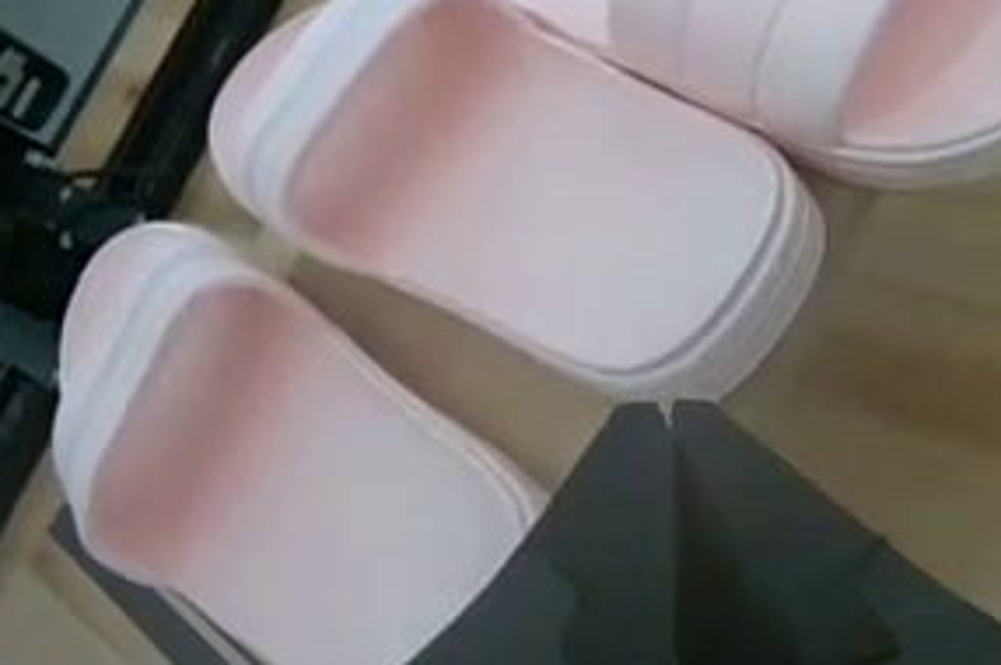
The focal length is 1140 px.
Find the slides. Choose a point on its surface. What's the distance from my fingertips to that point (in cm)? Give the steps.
Where the fingertips would meet: pixel (680, 442), depth: about 10.9 cm
Slides: pixel (502, 183), depth: about 33.6 cm
Ahead = object depth - fingertip depth = 33.6 - 10.9 = 22.7 cm
Right of the fingertips: about -3.0 cm
Down from the fingertips: about -3.7 cm
Straight-line distance = sqrt(ahead^2 + right^2 + down^2) = sqrt(22.7^2 + (-3.0)^2 + (-3.7)^2) = 23.2 cm
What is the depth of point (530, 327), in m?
0.300
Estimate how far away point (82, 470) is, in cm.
33.6
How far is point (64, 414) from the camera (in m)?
0.371
